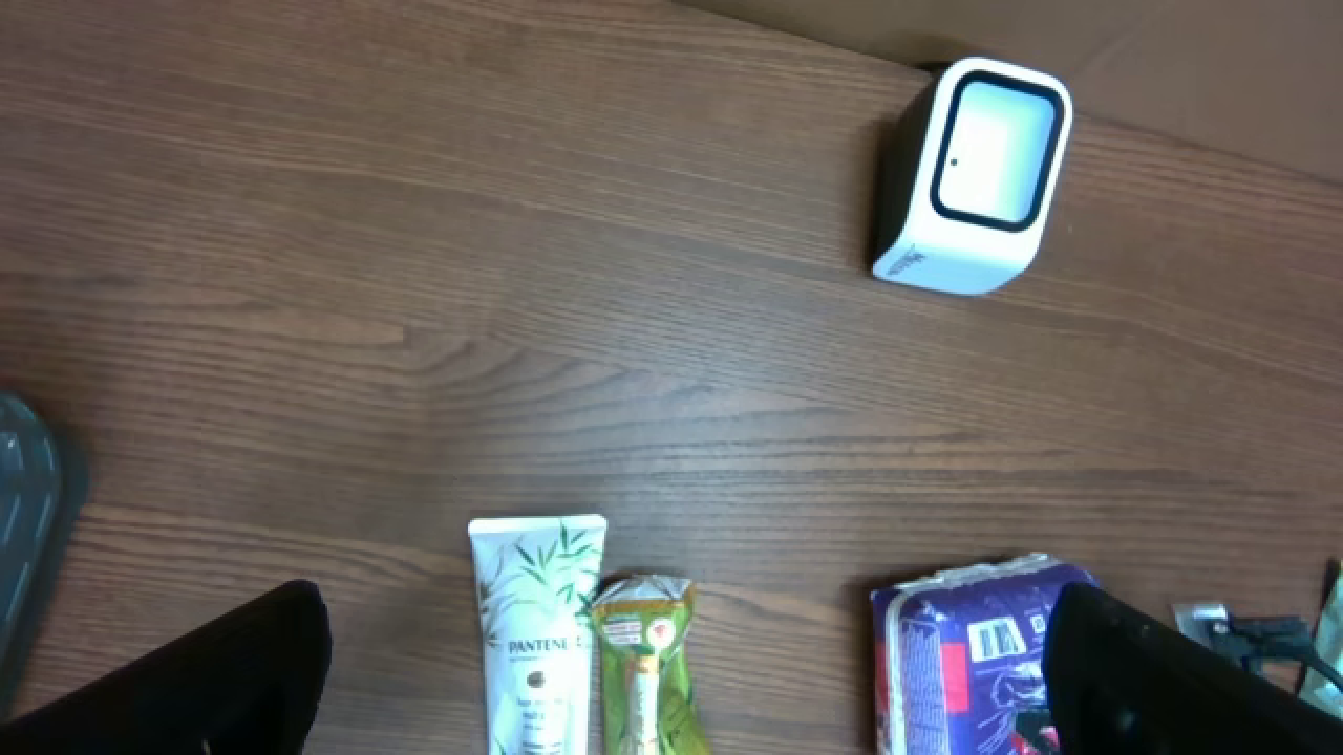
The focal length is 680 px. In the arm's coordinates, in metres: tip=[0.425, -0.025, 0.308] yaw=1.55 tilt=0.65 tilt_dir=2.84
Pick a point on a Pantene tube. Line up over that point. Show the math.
Pantene tube: pixel (538, 554)
Where the gripper would land: (561, 521)
Offset right in the picture ~ -0.013 m
Offset up in the picture ~ -0.018 m
Picture right, in the arm's axes = (cos(yaw), sin(yaw)) = (cos(1.55), sin(1.55)) = (0.021, 1.000)
Picture up, in the arm's axes = (-sin(yaw), cos(yaw)) = (-1.000, 0.021)
Move = offset right * picture right + offset up * picture up = -0.013 * (0.021, 1.000) + (-0.018) * (-1.000, 0.021) = (0.018, -0.013) m
Goal = tip + move = (0.425, -0.025) + (0.018, -0.013) = (0.443, -0.038) m
Length of the move = sqrt(0.018**2 + (-0.013)**2) = 0.022 m
Lined up before the move (within 0.02 m)? 0.022 >= 0.02, so no
